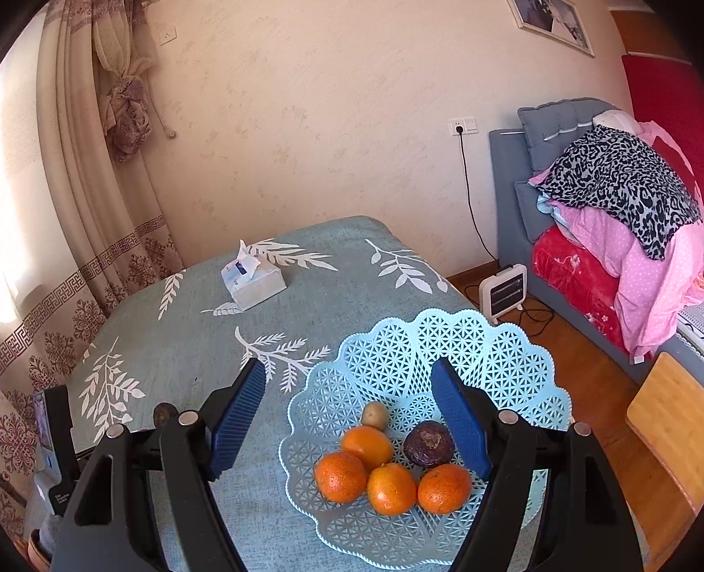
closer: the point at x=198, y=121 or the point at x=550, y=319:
The point at x=198, y=121.
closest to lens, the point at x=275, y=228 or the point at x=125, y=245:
The point at x=125, y=245.
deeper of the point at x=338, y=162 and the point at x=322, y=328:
The point at x=338, y=162.
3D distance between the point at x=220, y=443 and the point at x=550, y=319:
1538 millimetres.
